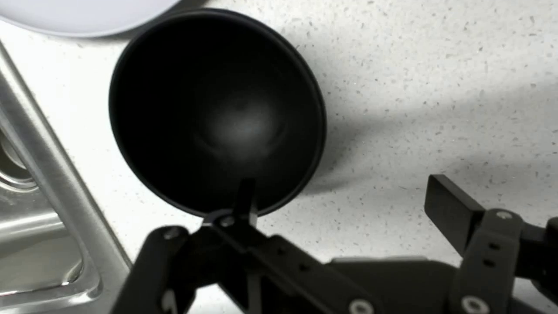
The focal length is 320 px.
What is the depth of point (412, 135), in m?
0.227
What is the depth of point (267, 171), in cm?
21.4
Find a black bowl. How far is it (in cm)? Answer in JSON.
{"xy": [216, 100], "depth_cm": 22.1}
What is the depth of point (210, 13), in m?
0.150
